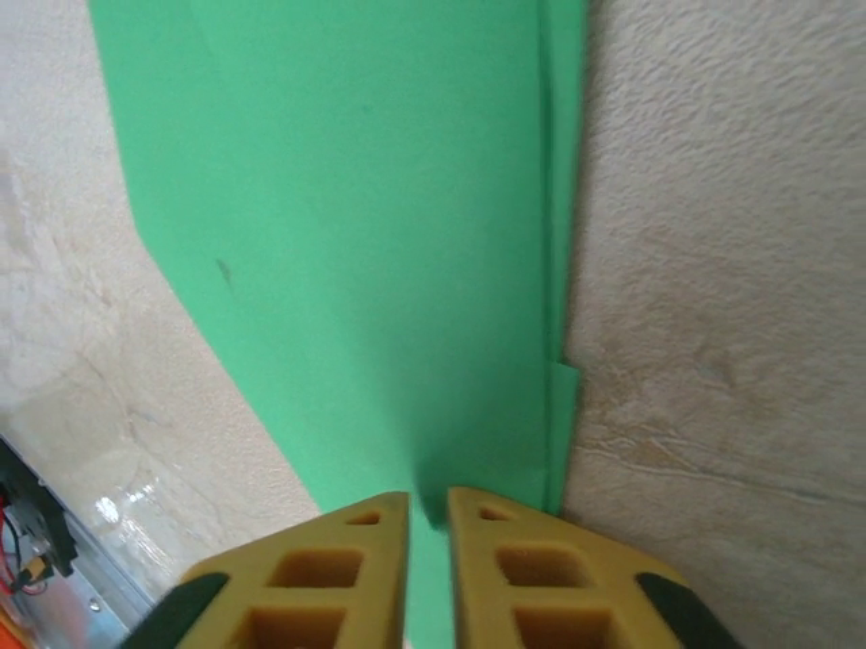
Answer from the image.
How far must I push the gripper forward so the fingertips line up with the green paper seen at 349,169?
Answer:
9 millimetres
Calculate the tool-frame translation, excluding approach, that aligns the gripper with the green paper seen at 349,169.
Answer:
Left 12 millimetres, then up 58 millimetres
